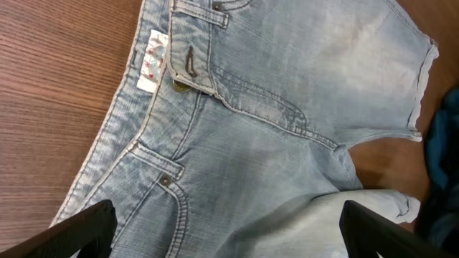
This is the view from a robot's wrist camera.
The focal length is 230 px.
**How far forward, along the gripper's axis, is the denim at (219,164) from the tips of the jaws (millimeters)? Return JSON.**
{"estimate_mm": 135}

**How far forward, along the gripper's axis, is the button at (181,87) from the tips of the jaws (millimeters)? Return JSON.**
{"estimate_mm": 134}

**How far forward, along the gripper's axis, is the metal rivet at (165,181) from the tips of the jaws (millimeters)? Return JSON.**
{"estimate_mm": 103}

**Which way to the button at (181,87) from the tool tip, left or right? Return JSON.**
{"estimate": "left"}

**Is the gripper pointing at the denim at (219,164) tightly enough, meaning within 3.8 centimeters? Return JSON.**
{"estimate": false}

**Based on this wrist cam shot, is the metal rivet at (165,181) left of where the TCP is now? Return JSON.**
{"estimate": true}

